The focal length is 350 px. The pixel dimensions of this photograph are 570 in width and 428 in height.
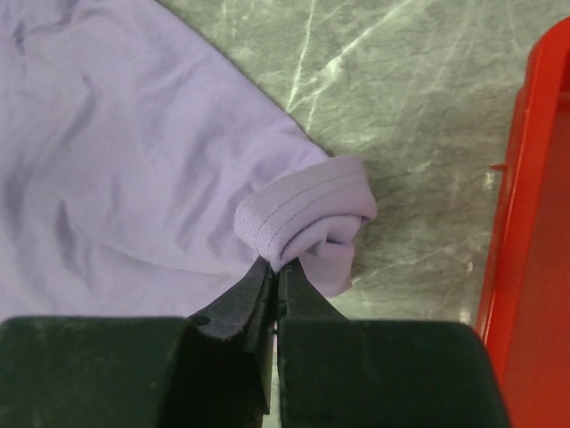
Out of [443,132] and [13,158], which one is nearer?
[443,132]

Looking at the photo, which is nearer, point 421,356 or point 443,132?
point 421,356

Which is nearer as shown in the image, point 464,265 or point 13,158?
point 464,265

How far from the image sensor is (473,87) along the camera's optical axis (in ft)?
0.829

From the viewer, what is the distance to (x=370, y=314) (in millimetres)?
284

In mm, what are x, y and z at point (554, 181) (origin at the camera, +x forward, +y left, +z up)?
(242, -183, 22)

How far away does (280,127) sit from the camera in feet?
0.943

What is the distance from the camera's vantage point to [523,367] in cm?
25.6

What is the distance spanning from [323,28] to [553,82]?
0.541 ft

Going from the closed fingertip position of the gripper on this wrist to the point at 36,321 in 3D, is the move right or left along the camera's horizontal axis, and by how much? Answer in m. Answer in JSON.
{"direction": "left", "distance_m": 0.020}

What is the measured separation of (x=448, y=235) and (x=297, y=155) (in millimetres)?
131

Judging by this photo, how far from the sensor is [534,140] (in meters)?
0.179

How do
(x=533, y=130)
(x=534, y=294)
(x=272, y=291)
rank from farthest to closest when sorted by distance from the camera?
(x=534, y=294) > (x=533, y=130) > (x=272, y=291)

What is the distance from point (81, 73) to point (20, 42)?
3.03 inches

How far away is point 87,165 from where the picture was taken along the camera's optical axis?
1.099 ft

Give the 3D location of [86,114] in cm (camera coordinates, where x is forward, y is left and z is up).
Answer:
(33.0, 19.5, 9.3)

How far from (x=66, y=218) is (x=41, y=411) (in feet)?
1.237

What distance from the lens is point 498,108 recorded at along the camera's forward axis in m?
0.250

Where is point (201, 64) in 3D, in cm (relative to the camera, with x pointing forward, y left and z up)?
(29.9, 7.8, 12.7)

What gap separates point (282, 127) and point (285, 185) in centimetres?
15.1

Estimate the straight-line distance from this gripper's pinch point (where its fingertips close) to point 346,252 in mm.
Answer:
42

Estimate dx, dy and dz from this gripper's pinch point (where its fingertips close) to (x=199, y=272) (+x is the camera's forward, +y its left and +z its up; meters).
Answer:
(0.167, 0.078, -0.036)

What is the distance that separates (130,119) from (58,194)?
0.112 m

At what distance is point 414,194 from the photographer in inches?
10.57

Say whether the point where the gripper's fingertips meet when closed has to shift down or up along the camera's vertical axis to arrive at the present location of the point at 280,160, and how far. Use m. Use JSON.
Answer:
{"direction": "up", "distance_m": 0.061}

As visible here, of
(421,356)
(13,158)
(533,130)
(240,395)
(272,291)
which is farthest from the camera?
(13,158)

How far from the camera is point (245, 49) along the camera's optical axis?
11.39 inches
